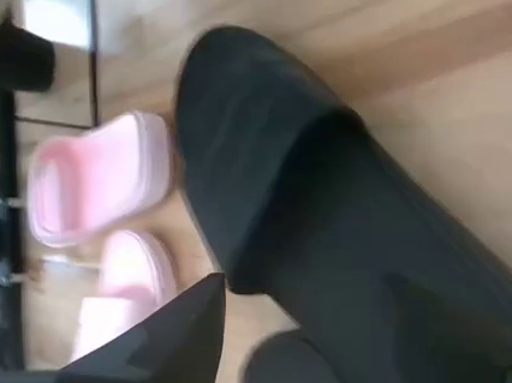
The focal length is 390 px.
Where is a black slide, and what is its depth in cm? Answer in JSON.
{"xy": [323, 226], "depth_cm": 18.8}
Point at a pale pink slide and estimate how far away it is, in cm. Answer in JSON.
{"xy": [136, 286], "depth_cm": 31.1}
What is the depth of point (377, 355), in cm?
17.7
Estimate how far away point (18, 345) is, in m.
0.569
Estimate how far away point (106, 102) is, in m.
0.388
